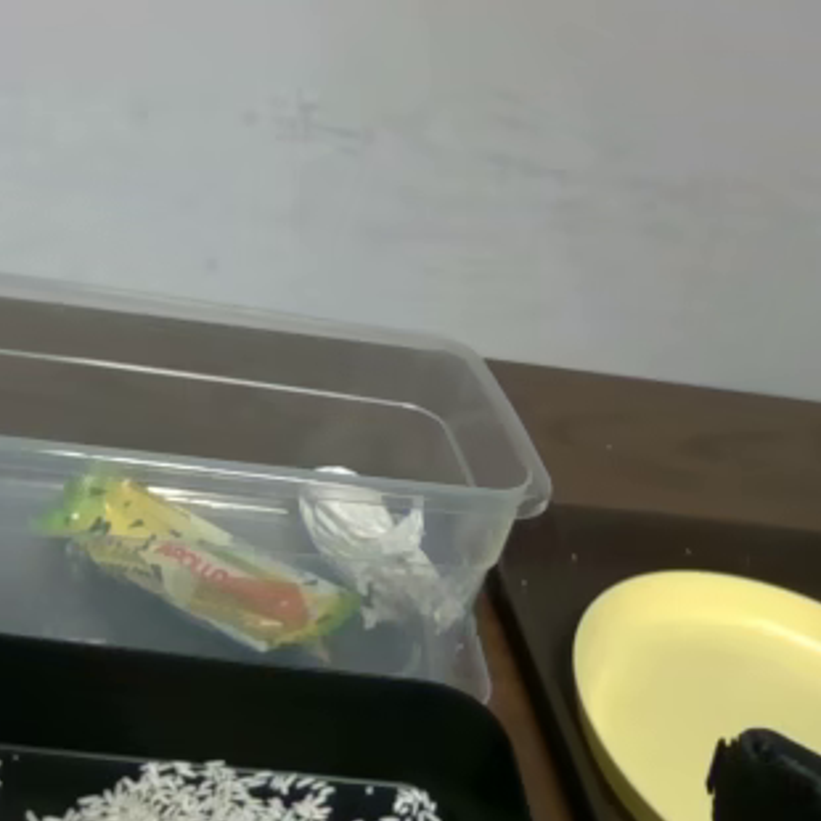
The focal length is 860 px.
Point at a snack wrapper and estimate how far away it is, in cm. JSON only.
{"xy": [268, 605], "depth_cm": 29.0}
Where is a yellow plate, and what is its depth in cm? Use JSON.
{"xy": [716, 658], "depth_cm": 37.9}
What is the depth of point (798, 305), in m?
0.647
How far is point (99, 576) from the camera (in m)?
0.275
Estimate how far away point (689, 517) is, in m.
0.471
